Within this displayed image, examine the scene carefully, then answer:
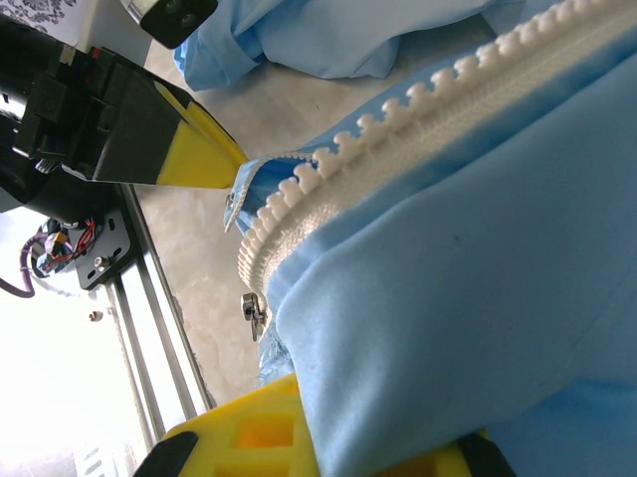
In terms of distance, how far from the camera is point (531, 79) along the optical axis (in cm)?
6.4

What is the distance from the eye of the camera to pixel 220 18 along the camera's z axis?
1.079 feet

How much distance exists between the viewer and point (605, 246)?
61mm

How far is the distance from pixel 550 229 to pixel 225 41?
1.130 feet

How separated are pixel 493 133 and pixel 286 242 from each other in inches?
1.51

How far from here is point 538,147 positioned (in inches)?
2.38

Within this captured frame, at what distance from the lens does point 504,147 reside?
0.201ft

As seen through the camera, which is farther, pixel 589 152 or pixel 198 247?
pixel 198 247

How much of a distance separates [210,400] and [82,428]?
13.2 centimetres

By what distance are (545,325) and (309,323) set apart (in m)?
0.037

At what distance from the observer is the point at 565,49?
0.066m

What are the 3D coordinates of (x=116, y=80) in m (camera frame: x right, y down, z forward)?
(-0.102, -0.082, 0.196)

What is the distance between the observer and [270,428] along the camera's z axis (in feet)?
0.231

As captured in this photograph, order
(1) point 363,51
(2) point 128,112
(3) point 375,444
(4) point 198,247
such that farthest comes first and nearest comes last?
1. (4) point 198,247
2. (1) point 363,51
3. (2) point 128,112
4. (3) point 375,444

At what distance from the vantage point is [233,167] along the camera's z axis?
214 millimetres

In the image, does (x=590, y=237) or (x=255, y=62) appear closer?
(x=590, y=237)

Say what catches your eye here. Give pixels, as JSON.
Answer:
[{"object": "metal slider", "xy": [251, 311]}]

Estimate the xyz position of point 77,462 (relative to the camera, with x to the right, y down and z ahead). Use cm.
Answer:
(-19.5, 17.7, 31.2)
